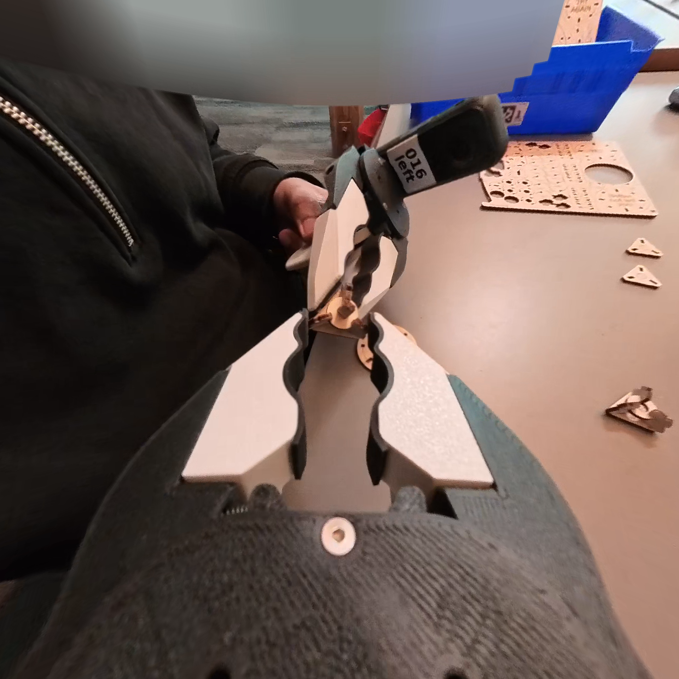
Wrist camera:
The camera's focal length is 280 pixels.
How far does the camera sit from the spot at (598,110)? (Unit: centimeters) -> Approx. 41.1cm
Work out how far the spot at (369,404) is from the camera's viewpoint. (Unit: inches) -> Approx. 9.0in
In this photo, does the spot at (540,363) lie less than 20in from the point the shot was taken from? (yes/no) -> Yes
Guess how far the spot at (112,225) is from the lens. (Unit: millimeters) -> Approx. 175mm
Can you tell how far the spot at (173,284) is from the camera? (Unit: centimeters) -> Approx. 22.3cm
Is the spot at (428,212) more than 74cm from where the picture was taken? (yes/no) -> No
